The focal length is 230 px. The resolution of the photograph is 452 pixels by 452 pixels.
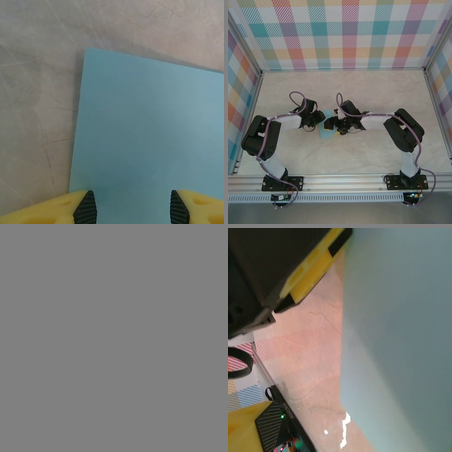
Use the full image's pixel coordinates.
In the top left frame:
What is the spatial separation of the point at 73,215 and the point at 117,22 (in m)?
0.070

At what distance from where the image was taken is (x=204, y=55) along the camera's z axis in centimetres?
11.1

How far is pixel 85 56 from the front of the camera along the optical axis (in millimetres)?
86

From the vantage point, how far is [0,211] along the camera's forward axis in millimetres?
80

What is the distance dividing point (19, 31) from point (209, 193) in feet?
0.395

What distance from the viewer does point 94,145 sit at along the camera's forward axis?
0.091m

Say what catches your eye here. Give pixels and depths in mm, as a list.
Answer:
- table [3,61]: 75 mm

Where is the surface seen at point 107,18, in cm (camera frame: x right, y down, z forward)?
(-0.2, -3.5, 8.8)

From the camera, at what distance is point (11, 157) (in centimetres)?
8.0

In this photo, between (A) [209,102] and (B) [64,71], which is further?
(A) [209,102]

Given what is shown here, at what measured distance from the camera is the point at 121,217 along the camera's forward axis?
0.332 ft

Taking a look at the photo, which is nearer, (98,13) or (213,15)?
(98,13)

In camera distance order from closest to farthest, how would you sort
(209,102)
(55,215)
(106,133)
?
(55,215) < (106,133) < (209,102)

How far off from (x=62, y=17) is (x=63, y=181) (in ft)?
0.195

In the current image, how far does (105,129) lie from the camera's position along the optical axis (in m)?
0.092

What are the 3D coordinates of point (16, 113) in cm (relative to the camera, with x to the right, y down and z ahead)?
(-3.1, 0.1, 7.9)

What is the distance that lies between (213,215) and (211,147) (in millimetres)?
59

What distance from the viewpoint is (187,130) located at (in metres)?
0.111
